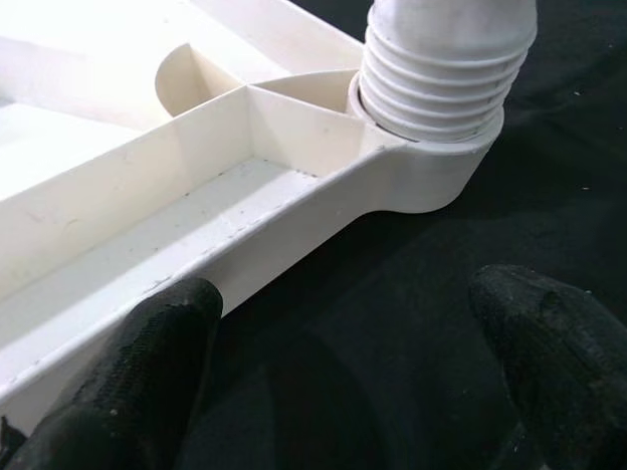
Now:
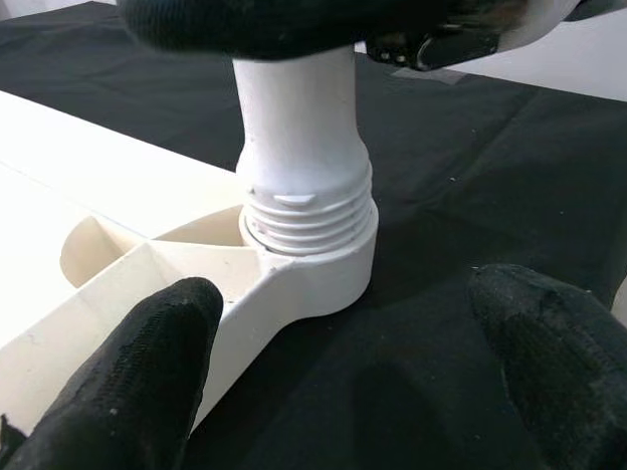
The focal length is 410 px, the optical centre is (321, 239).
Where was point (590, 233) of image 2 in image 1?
out of view
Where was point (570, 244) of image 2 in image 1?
out of view
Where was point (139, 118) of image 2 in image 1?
out of view
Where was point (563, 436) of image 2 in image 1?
on the gripper
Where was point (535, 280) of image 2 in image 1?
on the gripper
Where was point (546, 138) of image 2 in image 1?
out of view
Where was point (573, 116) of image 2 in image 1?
out of view
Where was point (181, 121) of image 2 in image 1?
out of view
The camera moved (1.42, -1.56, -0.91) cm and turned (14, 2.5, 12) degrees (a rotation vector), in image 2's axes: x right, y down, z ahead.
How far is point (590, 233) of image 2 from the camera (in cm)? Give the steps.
Same point in image 1: out of view, so can't triangulate
Depth by eye ≈ 25.3 cm
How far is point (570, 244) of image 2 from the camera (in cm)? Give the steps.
Same point in image 1: out of view, so can't triangulate
Depth by eye ≈ 24.6 cm
